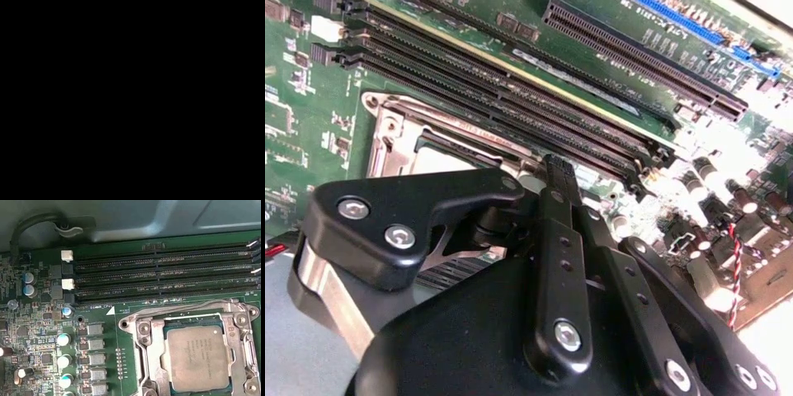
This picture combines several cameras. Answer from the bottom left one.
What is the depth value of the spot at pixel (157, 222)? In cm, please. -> ~17 cm
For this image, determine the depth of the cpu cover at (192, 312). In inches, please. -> ~7 in
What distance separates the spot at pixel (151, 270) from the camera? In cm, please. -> ~18 cm
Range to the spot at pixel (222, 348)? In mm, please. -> ~166 mm
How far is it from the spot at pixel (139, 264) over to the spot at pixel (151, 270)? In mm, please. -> ~9 mm
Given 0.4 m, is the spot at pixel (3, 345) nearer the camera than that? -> yep
